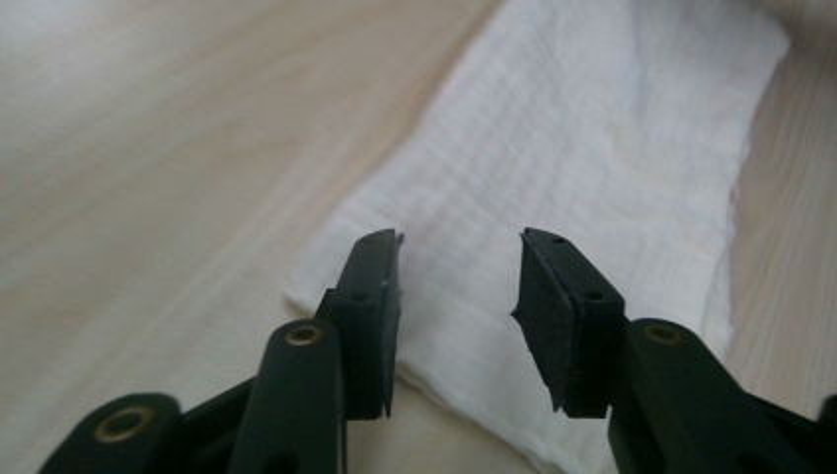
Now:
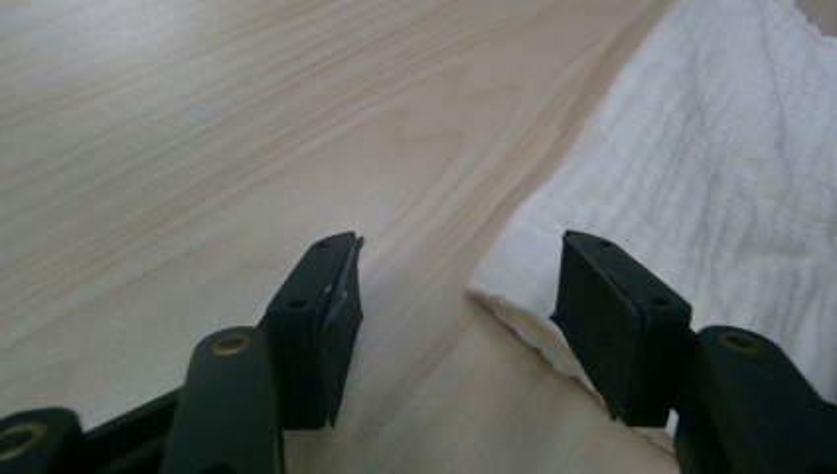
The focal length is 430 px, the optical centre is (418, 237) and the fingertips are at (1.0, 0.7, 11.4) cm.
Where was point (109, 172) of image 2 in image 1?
out of view
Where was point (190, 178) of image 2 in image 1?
out of view
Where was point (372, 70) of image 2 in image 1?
[199, 83]
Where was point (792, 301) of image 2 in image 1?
[637, 264]
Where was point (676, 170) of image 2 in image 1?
[519, 146]
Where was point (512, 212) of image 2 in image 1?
[334, 214]
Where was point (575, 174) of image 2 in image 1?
[399, 165]
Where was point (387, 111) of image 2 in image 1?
[215, 126]
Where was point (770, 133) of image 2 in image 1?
[629, 96]
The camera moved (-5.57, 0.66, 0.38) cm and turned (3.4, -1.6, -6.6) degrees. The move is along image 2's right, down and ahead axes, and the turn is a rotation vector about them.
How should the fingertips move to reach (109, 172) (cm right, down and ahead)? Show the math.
In image 1: out of view, so can't triangulate
Depth: about 12.3 cm
Right of the camera: about -9.0 cm
Down from the camera: about -1.9 cm
Offset = (right, down, depth) - fingertips = (-9.0, -1.9, 12.3) - (1.0, 0.7, 11.4) = (-10.0, -2.6, 0.9) cm
Between the fingers? no
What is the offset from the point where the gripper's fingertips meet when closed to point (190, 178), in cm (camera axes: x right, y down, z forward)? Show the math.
In image 1: out of view, so can't triangulate
Depth: about 12.8 cm
Right of the camera = (x - centre x) * depth / focal length = (190 - 418) * 12.8 / 430 = -6.8 cm
Down from the camera = (y - centre y) * depth / focal length = (178 - 237) * 12.8 / 430 = -1.8 cm
Offset = (right, down, depth) - fingertips = (-6.8, -1.8, 12.8) - (1.0, 0.7, 11.4) = (-7.8, -2.5, 1.4) cm
Between the fingers? no
